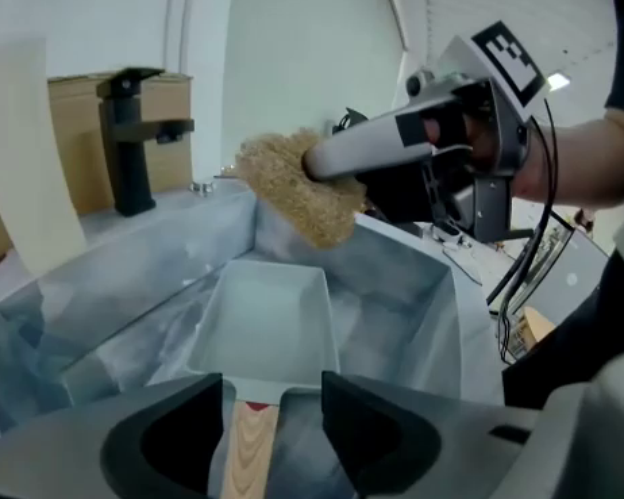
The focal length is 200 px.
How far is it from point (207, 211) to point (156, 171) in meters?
0.145

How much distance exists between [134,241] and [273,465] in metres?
0.284

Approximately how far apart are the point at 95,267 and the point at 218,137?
0.368 m

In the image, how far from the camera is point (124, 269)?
0.591 feet

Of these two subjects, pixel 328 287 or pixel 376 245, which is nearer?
pixel 376 245

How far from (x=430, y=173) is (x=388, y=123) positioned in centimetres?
5.6

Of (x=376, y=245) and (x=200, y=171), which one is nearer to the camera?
(x=376, y=245)

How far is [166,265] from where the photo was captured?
0.239 metres

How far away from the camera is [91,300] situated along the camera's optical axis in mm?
145

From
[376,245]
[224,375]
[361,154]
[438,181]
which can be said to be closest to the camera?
[361,154]

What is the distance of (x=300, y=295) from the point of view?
326mm

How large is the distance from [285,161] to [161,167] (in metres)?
0.314

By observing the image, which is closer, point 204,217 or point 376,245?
point 204,217

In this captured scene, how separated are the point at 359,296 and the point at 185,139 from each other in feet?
1.421

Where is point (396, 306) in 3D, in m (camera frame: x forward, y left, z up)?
(0.327, -0.142, -0.091)

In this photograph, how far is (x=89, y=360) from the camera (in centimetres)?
13.9

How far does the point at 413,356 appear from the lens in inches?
8.99

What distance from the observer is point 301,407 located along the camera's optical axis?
0.179m

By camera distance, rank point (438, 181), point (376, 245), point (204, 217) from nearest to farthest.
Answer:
point (438, 181)
point (204, 217)
point (376, 245)

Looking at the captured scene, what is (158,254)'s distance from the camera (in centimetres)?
22.1

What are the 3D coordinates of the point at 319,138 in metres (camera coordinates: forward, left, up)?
(0.142, -0.007, 0.080)

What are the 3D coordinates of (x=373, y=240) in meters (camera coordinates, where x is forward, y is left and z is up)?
(0.310, -0.092, 0.015)

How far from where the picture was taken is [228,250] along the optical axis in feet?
1.172
